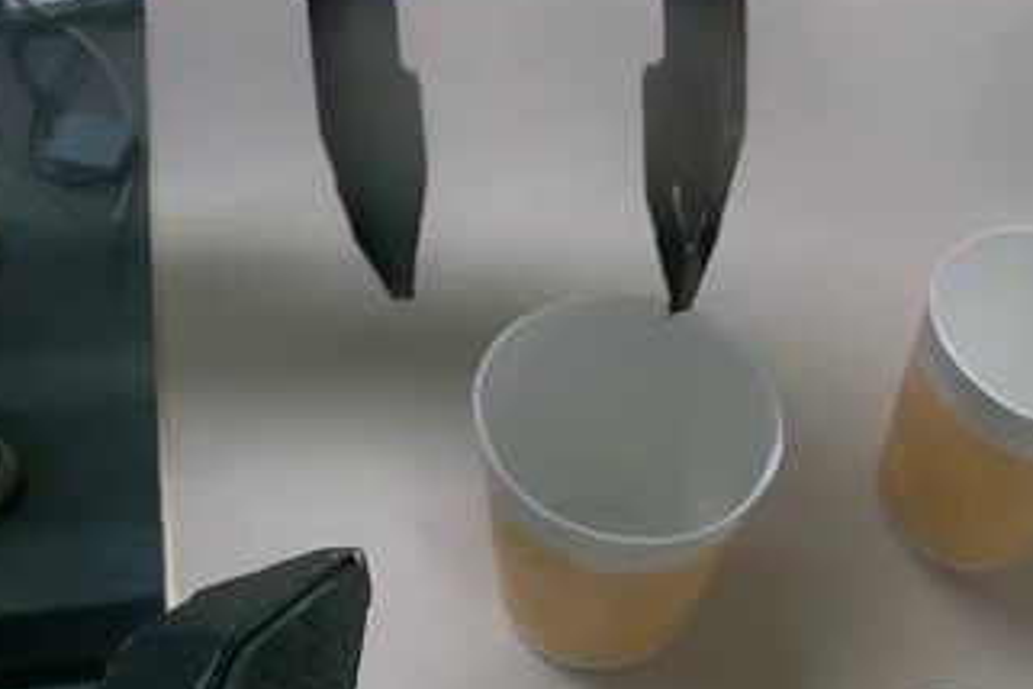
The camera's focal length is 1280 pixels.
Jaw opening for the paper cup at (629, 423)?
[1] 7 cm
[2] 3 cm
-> [1]
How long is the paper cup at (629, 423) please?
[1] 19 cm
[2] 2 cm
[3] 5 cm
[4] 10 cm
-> [4]
